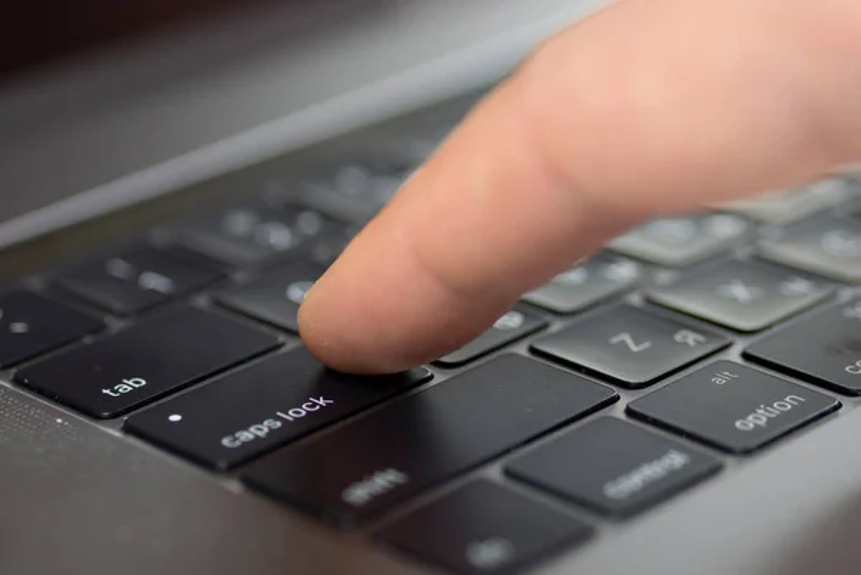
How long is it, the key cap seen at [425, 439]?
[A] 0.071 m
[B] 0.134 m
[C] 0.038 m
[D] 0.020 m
C
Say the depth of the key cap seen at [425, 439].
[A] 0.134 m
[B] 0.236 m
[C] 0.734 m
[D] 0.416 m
B
